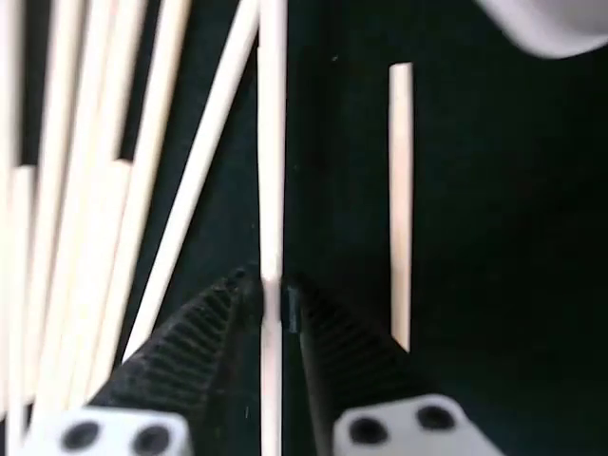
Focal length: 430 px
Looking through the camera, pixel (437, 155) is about 0.125 m away.
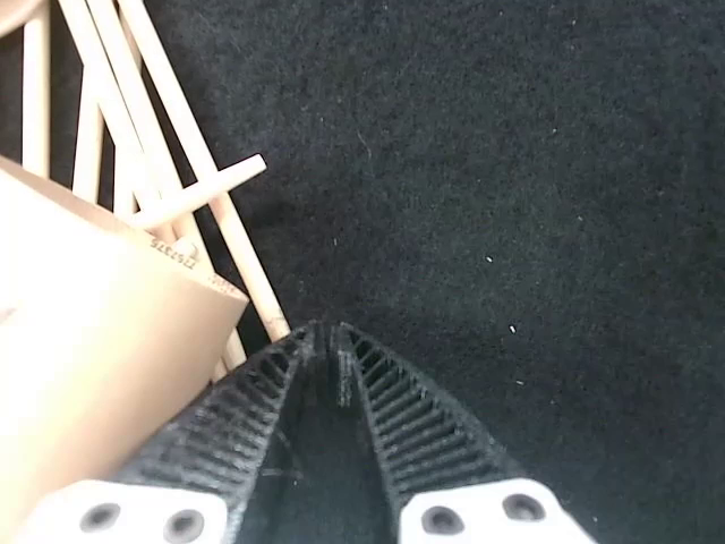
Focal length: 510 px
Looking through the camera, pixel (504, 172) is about 0.141 m away.
